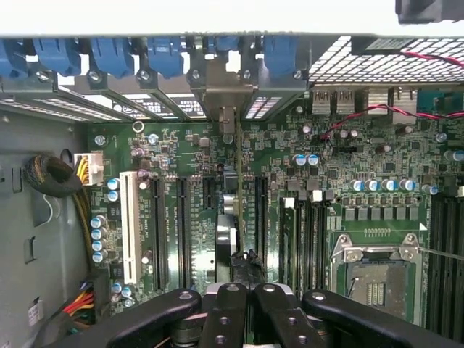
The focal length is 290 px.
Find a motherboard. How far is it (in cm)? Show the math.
Position in the image: (330, 209)
Edge pixels: (91, 201), (431, 214)
Apparent size = √((431 − 91)² + (214 − 201)²) = 340 px
True size ≈ 27.5 cm
Depth = focal length × true size ÷ apparent size = 290 × 27.5 ÷ 340 = 23.5 cm
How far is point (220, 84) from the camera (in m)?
0.115
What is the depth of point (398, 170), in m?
0.228
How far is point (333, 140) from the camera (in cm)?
22.4
